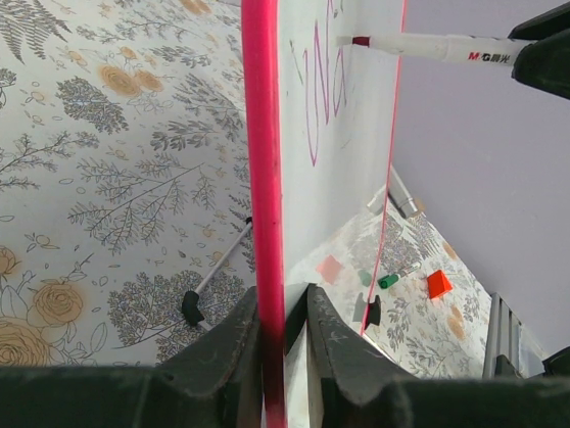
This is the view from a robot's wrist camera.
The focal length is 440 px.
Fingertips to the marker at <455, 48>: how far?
4.6 inches
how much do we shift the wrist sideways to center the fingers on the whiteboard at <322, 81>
Right by 0.5 inches
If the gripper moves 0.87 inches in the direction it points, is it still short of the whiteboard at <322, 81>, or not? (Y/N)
Y
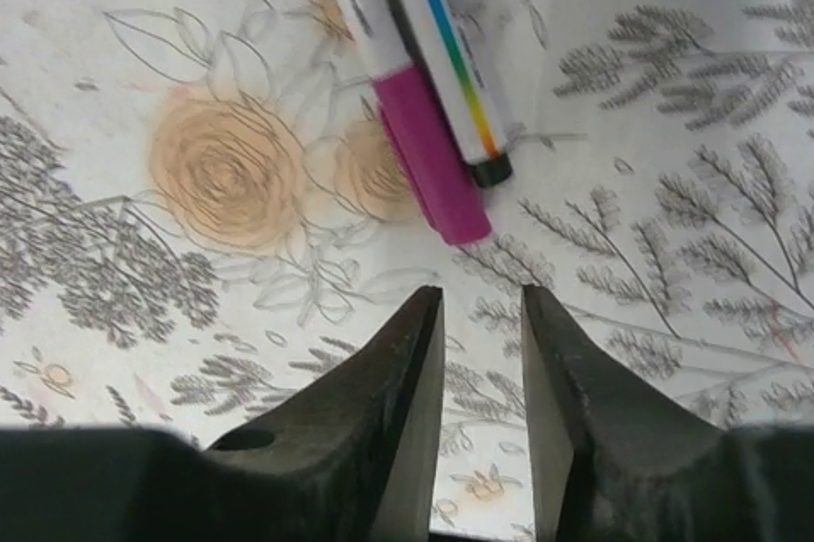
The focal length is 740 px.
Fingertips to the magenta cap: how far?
1.0 inches
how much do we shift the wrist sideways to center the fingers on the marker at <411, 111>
Left by 0.6 inches
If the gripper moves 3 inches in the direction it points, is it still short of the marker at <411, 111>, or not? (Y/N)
N
